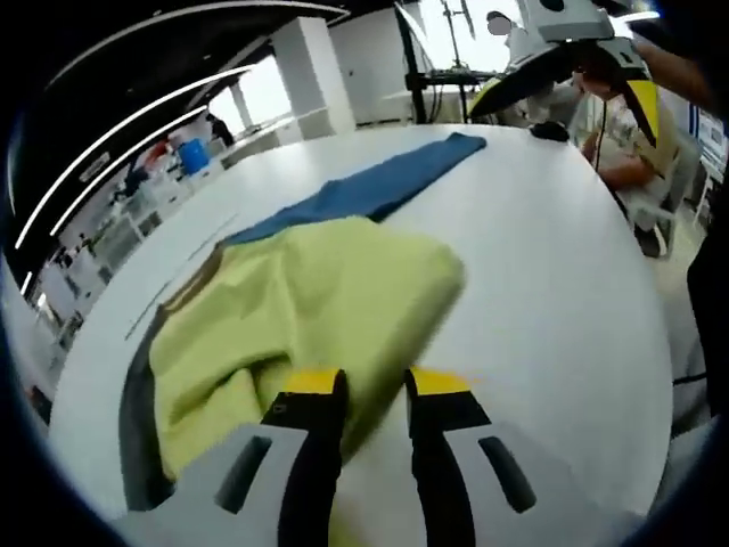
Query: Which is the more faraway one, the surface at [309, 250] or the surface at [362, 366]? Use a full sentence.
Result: Ranking the surface at [309, 250] and the surface at [362, 366] by depth, the farther comes out as the surface at [309, 250].
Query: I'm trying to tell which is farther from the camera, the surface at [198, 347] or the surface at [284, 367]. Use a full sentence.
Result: When the surface at [198, 347] and the surface at [284, 367] are compared by camera distance, the farther is the surface at [198, 347].
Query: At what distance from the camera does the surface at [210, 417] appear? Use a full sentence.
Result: From the lens, the surface at [210, 417] is about 10.6 cm away.
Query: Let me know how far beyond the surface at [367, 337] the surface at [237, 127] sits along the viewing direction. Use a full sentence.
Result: In this image, the surface at [237, 127] is behind the surface at [367, 337] by roughly 408.5 cm.
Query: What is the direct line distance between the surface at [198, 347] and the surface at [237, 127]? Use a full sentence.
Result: The real-world distance between the surface at [198, 347] and the surface at [237, 127] is approximately 604.2 cm.
